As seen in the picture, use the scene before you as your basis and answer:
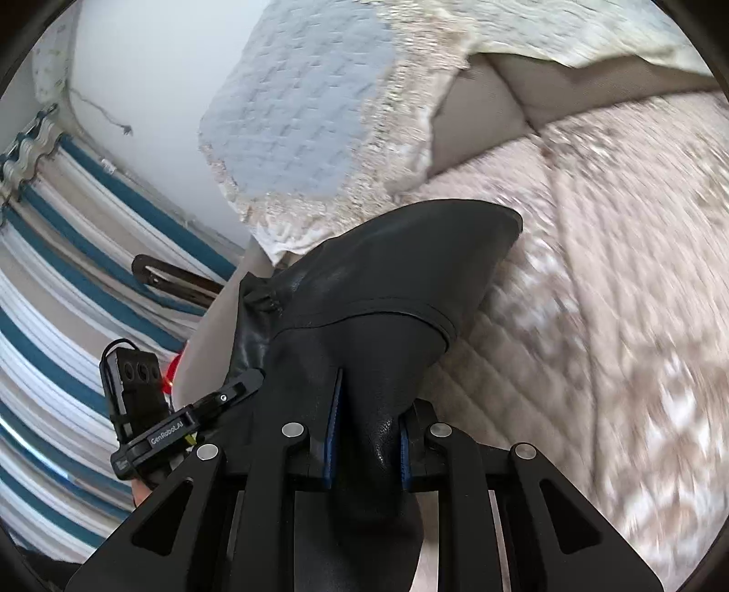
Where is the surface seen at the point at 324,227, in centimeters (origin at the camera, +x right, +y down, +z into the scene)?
(-8.2, -16.4, 57.6)

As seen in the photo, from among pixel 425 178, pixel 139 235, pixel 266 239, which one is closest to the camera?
pixel 425 178

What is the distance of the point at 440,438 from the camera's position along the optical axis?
7.4 centimetres

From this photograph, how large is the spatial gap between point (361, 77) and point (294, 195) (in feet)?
0.99

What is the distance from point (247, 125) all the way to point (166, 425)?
1.989ft

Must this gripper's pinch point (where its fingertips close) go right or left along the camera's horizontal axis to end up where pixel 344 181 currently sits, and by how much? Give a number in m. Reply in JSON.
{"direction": "left", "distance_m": 0.034}

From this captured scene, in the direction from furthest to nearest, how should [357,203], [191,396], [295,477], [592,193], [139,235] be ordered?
1. [139,235]
2. [191,396]
3. [357,203]
4. [592,193]
5. [295,477]

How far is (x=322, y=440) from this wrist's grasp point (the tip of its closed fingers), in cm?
5.3

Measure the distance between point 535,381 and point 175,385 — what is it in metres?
0.75

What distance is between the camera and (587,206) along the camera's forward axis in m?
0.20

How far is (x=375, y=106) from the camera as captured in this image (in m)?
0.35

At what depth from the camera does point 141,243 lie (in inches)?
43.91

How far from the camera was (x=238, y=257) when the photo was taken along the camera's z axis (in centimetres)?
148.2

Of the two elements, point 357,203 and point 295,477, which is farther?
point 357,203

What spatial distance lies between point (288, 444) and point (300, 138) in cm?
53.3

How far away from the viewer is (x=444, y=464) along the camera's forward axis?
67mm

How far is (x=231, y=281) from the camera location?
73.6 centimetres

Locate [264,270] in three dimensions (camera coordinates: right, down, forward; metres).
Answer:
(-0.281, -0.098, 0.766)

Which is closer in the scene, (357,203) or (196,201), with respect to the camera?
(357,203)

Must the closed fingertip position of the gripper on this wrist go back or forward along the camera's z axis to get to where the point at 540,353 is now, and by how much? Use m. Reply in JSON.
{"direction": "forward", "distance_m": 0.050}

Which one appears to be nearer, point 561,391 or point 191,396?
point 561,391

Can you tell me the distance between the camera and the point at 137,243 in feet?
3.61

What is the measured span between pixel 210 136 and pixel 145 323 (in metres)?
1.00

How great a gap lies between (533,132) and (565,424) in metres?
0.43

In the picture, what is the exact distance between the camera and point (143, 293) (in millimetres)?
1081

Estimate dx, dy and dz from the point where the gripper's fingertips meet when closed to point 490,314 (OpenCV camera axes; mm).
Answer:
(111, -28, 99)

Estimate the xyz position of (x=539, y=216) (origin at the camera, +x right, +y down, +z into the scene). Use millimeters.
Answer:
(189, -94, 247)
